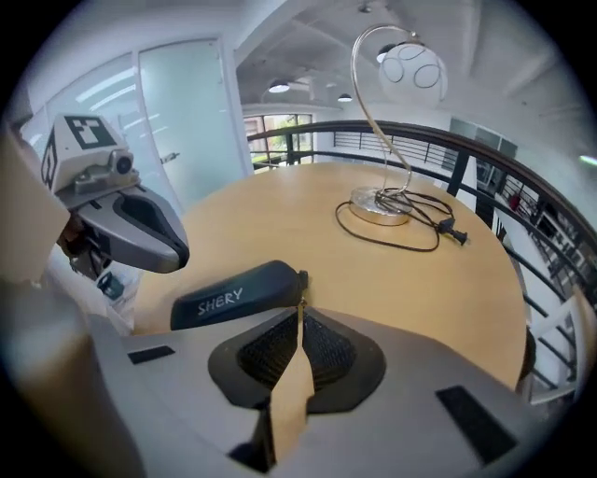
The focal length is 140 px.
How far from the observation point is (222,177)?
61.56 inches

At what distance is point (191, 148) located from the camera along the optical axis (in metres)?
1.183

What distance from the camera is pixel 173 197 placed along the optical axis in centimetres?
128.0

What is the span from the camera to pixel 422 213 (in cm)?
25.4

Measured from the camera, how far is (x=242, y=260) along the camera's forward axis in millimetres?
234

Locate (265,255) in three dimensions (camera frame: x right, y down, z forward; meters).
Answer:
(-0.060, 0.031, 0.238)

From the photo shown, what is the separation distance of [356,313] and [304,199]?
0.310m

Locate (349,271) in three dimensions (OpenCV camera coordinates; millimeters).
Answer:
(72, 50, 198)

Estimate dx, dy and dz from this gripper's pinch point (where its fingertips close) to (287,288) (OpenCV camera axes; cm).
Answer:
(-0.6, -0.2, 3.0)

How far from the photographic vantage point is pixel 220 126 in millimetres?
1256

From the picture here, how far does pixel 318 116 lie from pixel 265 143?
2406 millimetres

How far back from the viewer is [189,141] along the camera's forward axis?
1131 mm

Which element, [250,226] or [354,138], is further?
[354,138]

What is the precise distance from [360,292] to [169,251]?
0.211 m

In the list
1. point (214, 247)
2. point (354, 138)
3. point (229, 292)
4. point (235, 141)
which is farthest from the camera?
point (354, 138)

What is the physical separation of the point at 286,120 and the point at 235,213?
5597mm

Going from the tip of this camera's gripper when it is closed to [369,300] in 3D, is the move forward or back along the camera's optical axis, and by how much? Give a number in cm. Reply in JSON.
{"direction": "forward", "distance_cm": 5.5}

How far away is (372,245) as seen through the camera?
23.3 cm

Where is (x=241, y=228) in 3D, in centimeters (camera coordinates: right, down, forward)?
(-13.5, -2.0, 30.6)

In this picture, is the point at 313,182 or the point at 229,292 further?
the point at 313,182

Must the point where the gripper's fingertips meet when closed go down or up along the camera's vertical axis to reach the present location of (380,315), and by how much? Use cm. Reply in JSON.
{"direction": "down", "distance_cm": 4.1}

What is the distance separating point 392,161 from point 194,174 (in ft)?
6.278

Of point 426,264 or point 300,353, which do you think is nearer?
point 300,353

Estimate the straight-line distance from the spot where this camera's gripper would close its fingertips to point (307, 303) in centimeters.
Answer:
7.0

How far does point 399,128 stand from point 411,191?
506 millimetres

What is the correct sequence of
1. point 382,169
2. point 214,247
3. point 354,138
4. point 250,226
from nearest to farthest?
point 214,247 < point 250,226 < point 382,169 < point 354,138

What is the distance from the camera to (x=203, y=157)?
1.314 meters
